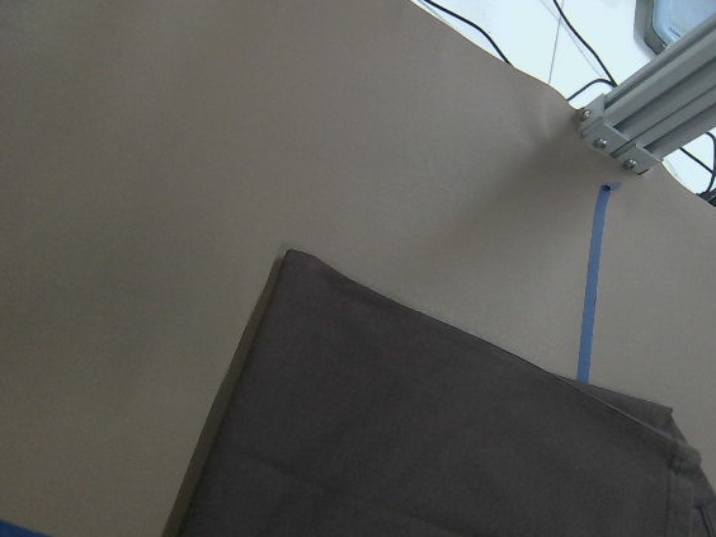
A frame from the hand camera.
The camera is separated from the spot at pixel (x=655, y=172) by 49.8 cm.
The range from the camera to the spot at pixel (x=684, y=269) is 46.9 cm.
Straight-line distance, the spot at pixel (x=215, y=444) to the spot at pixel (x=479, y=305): 17.9 cm.
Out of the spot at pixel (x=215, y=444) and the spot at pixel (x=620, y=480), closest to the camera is the spot at pixel (x=215, y=444).
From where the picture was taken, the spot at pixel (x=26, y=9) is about 30.4 cm away.
